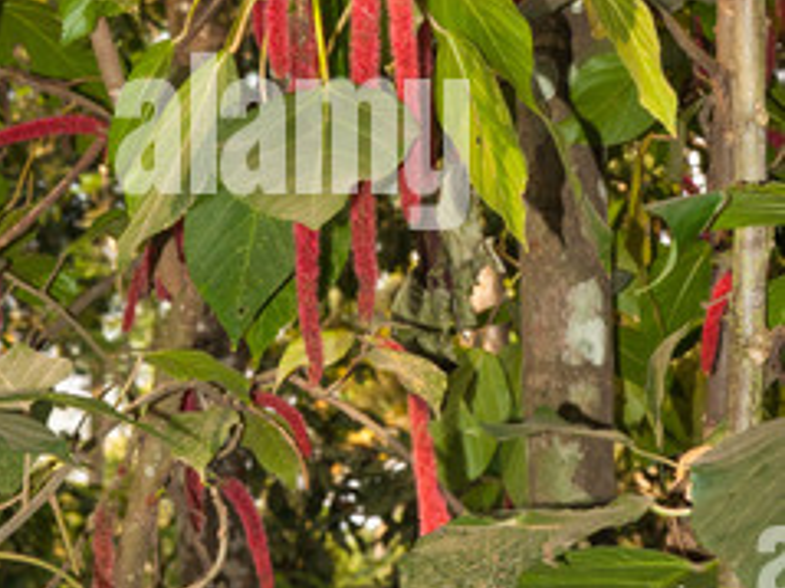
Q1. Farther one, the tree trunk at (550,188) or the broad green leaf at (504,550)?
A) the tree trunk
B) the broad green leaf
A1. A

